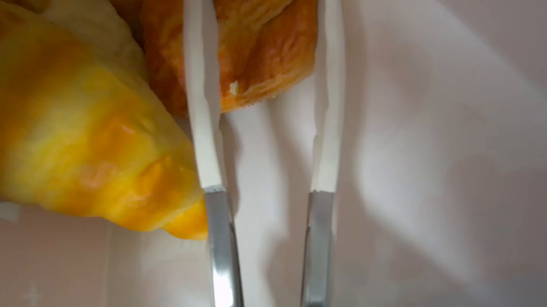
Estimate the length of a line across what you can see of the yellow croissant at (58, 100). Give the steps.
True size ≈ 6.3 cm
Edges: (21, 203), (81, 40)
Size in the image = √((81 - 21)² + (203 - 40)²) = 174 px
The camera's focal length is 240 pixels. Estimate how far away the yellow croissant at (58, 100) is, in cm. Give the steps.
Depth = focal length × true size / size in the image = 240 × 6.3 / 174 = 8.7 cm
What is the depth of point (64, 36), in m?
0.093
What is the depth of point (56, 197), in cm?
9.3
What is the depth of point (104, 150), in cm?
9.3
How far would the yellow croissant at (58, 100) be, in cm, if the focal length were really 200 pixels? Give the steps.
Depth = focal length × true size / size in the image = 200 × 6.3 / 174 = 7.2 cm
